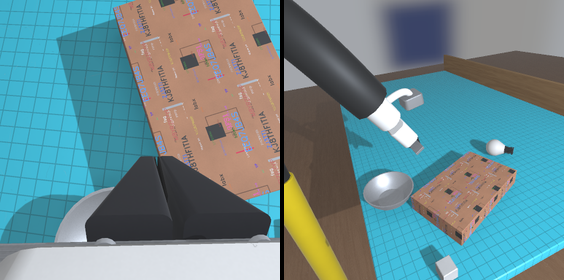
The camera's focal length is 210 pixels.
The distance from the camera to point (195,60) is 0.230 m.
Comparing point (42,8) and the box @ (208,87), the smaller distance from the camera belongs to the box @ (208,87).
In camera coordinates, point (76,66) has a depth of 0.291 m.
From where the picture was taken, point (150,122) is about 0.223 m away.
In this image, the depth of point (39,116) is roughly 0.283 m.
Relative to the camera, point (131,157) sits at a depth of 0.264 m.
